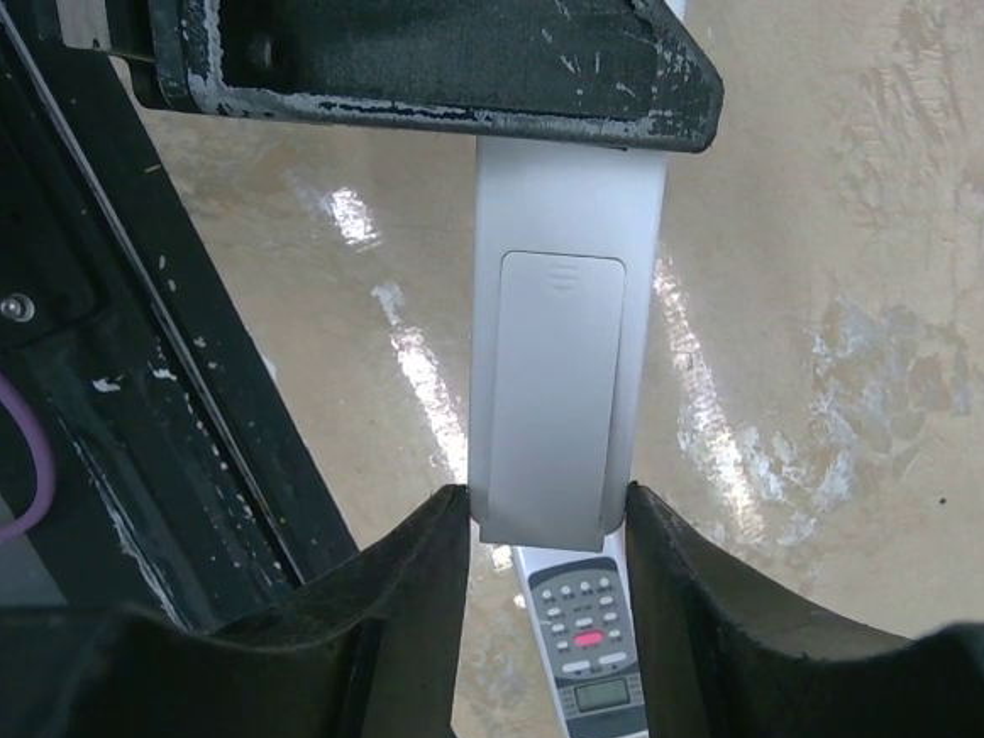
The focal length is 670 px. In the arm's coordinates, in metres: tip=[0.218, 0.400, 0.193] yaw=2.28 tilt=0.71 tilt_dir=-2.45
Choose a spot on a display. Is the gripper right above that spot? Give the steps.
Display: at (602, 694)
Going straight down, the gripper lands at: (547, 496)
Offset right in the image ≈ 0.028 m
Offset up in the image ≈ -0.157 m
Image right, in the arm's axes = (cos(yaw), sin(yaw)) = (cos(2.28), sin(2.28)) = (-0.651, 0.759)
Image up, in the arm's axes = (-sin(yaw), cos(yaw)) = (-0.759, -0.651)
Move = offset right × image right + offset up × image up = 0.028 × (-0.651, 0.759) + (-0.157) × (-0.759, -0.651) = (0.101, 0.123) m
Goal = tip + move = (0.218, 0.400) + (0.101, 0.123) = (0.319, 0.523) m
Length of the move = √(0.101² + 0.123²) = 0.159 m
Lined up (within 0.02 m)? 0.159 ≥ 0.02, so no
